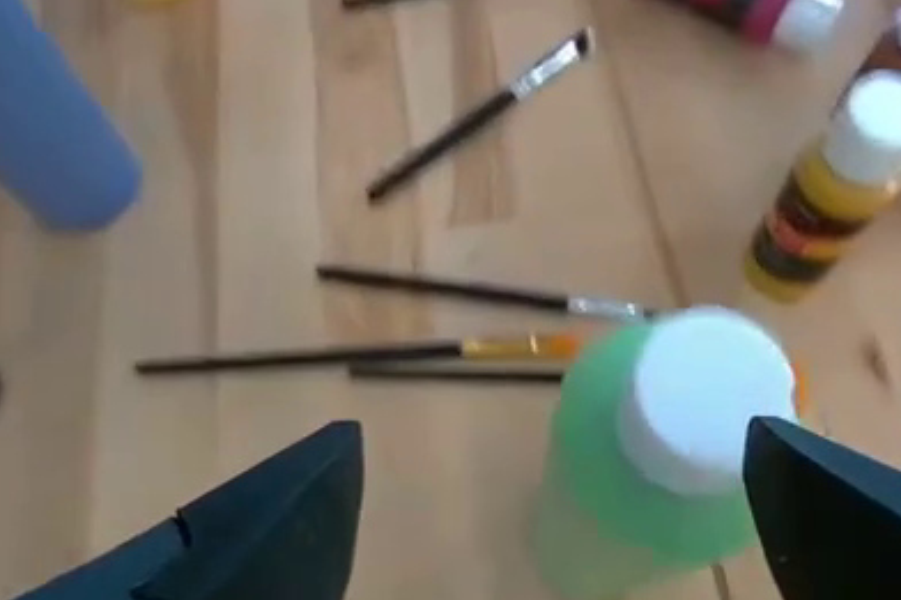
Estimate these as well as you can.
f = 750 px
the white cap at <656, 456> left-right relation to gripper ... Right
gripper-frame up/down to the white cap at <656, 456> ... Down: 0.8 cm
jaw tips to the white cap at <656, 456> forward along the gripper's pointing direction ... 1.3 cm
